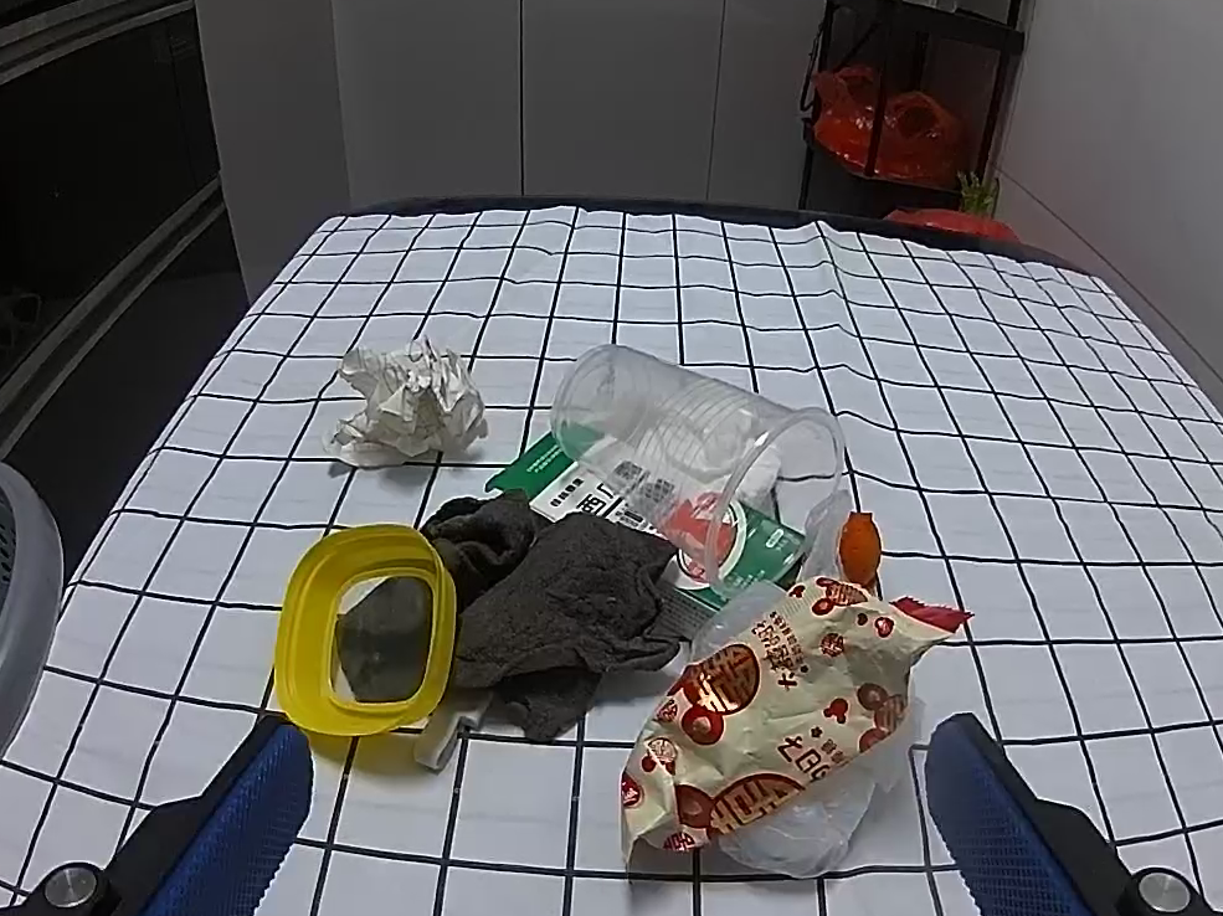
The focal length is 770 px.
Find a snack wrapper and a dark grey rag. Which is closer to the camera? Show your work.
Snack wrapper: pixel (811, 683), depth ~ 19.7 cm
Dark grey rag: pixel (576, 611), depth ~ 26.1 cm
Depths: 19.7 < 26.1
Closer: snack wrapper
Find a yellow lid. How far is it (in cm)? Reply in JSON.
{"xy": [369, 605], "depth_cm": 26.9}
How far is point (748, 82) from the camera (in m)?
1.197
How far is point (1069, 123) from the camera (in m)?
0.737
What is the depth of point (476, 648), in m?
0.248
